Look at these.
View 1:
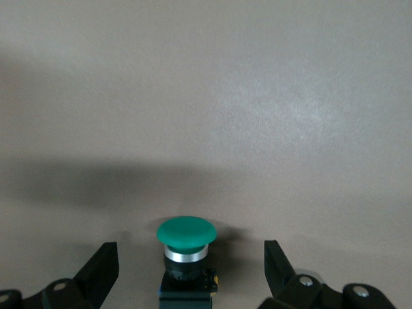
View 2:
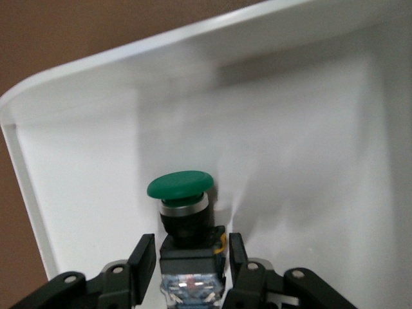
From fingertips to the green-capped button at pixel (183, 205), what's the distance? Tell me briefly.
About 38 millimetres.
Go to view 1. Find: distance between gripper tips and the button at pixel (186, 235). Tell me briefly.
16 millimetres from the fingertips.
